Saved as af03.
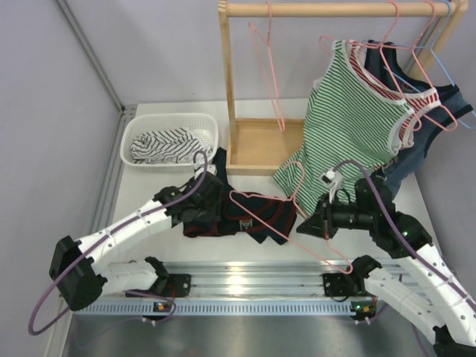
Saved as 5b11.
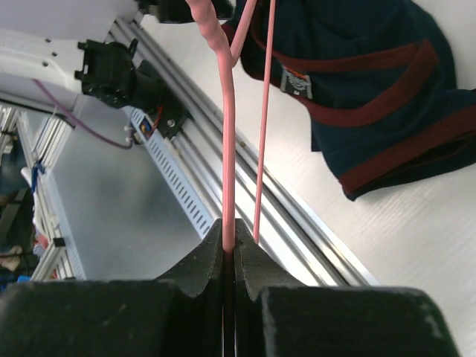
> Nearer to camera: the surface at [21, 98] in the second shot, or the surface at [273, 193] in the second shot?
the surface at [273, 193] in the second shot
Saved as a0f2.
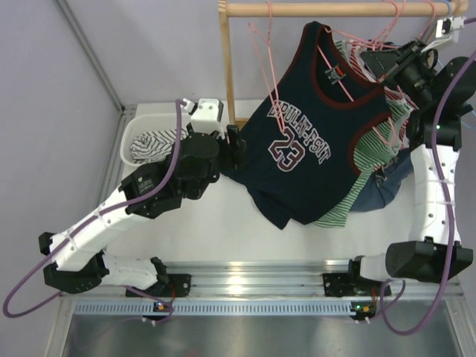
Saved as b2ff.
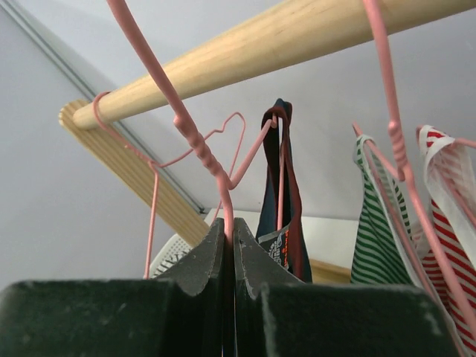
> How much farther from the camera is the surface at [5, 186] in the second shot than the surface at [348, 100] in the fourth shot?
103.3 cm
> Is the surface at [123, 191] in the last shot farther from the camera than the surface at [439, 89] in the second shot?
yes
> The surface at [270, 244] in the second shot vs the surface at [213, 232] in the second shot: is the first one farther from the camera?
yes
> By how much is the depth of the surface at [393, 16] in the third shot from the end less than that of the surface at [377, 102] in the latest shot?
21.4 cm
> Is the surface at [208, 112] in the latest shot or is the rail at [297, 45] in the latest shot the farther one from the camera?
the surface at [208, 112] in the latest shot
